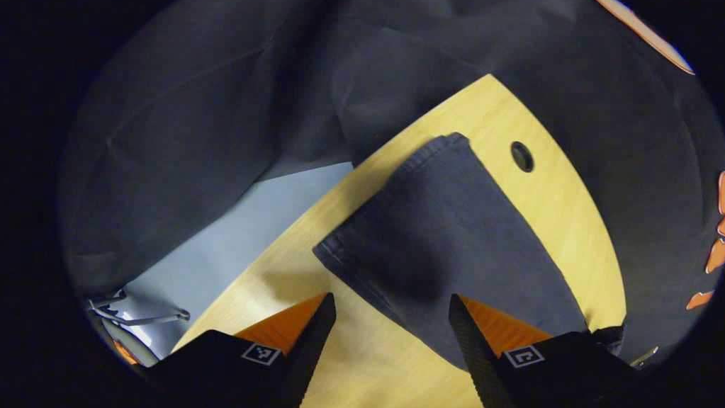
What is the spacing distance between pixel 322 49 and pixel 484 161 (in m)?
0.50

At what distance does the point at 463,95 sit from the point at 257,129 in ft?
1.82

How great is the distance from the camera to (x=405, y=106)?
23.26 inches

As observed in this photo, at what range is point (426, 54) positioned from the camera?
1.373 ft

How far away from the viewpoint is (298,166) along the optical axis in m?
0.99

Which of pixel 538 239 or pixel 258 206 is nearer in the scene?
pixel 538 239

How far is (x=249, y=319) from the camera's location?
0.612 feet

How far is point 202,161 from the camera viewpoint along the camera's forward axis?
1.727 ft

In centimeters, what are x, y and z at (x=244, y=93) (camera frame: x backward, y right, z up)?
(-42.0, -28.6, 28.6)

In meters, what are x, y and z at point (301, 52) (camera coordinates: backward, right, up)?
(-0.415, -0.162, 0.406)

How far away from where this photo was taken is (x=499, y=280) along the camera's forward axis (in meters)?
0.24

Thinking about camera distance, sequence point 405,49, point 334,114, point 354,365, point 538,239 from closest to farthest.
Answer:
point 354,365
point 538,239
point 405,49
point 334,114

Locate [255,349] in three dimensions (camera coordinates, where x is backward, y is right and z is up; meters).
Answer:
(-0.069, -0.048, -0.068)

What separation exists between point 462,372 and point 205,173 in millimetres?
822

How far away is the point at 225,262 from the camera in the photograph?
897 millimetres

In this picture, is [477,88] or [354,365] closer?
[354,365]

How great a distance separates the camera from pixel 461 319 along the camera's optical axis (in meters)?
0.11

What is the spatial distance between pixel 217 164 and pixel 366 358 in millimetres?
687

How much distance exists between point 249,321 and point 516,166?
0.45m

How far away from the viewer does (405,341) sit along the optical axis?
21.3cm

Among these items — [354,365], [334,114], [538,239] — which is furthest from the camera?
[334,114]

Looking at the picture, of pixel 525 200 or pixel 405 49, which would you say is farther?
pixel 405 49

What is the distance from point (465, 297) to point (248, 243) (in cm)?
101.1
